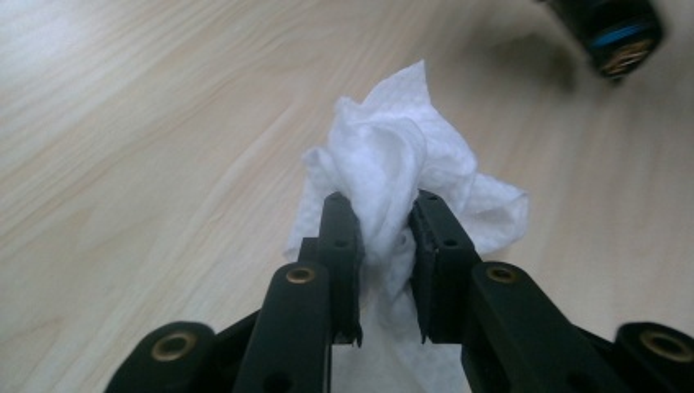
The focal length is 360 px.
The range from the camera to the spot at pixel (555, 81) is 7.5 inches.
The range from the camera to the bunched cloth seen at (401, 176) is 3.7 inches.
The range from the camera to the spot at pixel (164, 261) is 4.7 inches.
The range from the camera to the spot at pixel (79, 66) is 5.9 inches.
